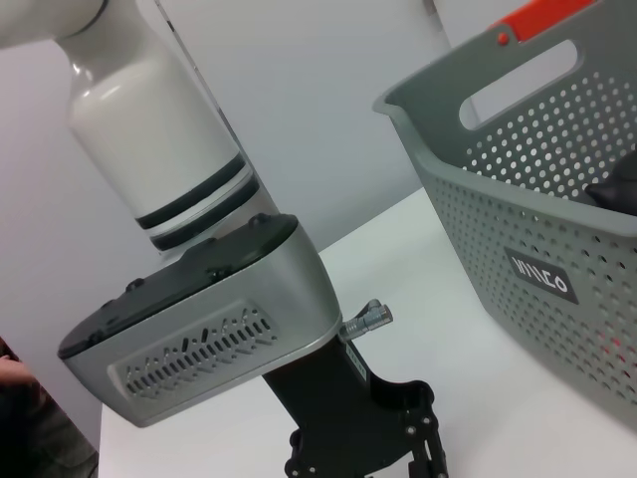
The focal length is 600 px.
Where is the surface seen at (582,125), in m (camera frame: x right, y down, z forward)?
(0.209, -0.094, 0.493)

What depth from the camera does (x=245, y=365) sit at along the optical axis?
23.9cm

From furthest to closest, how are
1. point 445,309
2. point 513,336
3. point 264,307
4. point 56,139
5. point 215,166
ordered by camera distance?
point 56,139, point 445,309, point 513,336, point 215,166, point 264,307

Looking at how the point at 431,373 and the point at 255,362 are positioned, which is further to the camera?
the point at 431,373

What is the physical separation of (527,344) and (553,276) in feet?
0.38

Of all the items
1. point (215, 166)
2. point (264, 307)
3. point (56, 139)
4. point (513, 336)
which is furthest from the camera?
point (56, 139)

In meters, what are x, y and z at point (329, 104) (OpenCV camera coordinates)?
(0.007, -0.180, 0.785)

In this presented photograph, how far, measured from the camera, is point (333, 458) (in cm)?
29.9

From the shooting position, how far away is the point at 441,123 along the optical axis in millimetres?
462

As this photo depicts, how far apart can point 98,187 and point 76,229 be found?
63 mm

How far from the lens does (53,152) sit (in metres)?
0.73

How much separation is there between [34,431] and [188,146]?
2291 mm

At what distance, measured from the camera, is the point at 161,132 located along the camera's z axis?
0.837 feet

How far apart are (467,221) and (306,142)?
1.473 ft

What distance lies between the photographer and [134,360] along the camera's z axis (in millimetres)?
240

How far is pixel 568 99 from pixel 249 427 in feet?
1.23

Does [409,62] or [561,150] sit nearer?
[561,150]

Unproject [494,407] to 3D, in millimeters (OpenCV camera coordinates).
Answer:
(112, 109, 399)

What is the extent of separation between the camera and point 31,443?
2155 mm

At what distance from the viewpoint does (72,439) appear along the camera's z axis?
2238mm

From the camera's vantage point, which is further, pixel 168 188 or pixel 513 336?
pixel 513 336

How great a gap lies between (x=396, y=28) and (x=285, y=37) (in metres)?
0.14

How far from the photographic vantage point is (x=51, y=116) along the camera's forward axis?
718 mm
